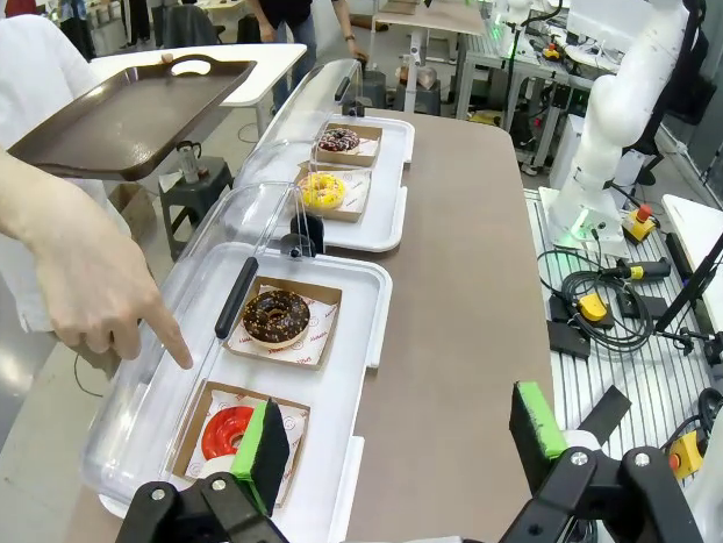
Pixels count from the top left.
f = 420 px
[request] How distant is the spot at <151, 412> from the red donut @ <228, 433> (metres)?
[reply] 0.140 metres
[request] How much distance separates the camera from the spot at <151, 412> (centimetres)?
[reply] 33.1 centimetres
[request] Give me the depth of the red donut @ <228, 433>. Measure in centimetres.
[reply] 45.1 centimetres
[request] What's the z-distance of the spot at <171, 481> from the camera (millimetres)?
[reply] 417 millimetres
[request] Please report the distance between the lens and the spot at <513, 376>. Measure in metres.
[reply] 0.558 metres
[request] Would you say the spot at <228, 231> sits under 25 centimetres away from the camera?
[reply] No
